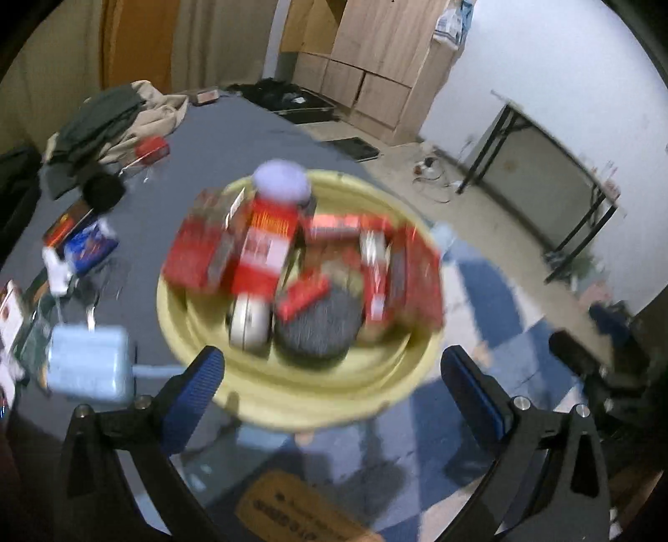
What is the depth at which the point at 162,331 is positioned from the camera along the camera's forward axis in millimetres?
196

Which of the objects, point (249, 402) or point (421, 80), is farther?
point (421, 80)

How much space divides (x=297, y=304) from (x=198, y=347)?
9.4 centimetres

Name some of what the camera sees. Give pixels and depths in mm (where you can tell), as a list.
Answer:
- pale blue block (89, 362)
- yellow round basin (292, 400): 159 mm
- blue packet (89, 246)
- red box (153, 148): 306 mm

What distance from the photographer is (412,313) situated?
0.181m

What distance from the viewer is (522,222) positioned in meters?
1.463

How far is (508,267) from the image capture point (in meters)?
1.122

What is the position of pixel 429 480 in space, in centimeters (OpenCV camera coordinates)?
(8.7, 18.0, 15.4)

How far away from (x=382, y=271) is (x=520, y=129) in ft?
5.830

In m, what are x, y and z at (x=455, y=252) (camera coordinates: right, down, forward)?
(0.167, -0.027, 0.311)

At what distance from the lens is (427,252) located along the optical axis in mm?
220

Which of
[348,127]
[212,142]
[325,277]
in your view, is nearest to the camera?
[325,277]

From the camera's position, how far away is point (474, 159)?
156.4cm

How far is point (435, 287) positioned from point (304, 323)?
11.4cm

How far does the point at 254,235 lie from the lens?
0.212 meters

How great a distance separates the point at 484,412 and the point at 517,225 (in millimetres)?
1911

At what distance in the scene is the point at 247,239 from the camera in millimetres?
212
